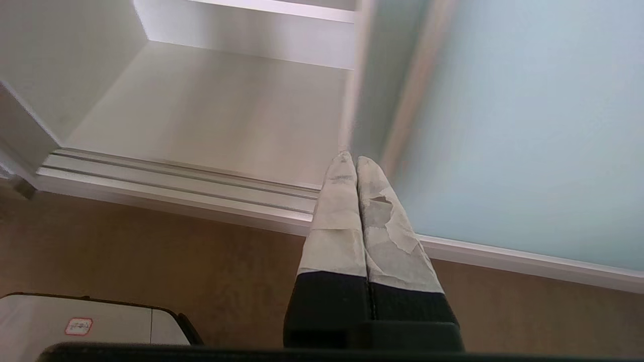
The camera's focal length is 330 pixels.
Of the sliding wardrobe door located at (503, 125) and the surface at (20, 188), the more remote from the camera is the surface at (20, 188).
When the surface at (71, 73) and the surface at (186, 68) are compared by camera distance, the farther is the surface at (186, 68).
Ranking the surface at (200, 128) and the surface at (596, 207) by depth, the farther comes out as the surface at (200, 128).
Of the pair the surface at (521, 211) and the surface at (585, 166), the one farther out is the surface at (521, 211).
In the real scene, the sliding wardrobe door located at (503, 125) and the surface at (186, 68) are separated by 92 centimeters, point to point.
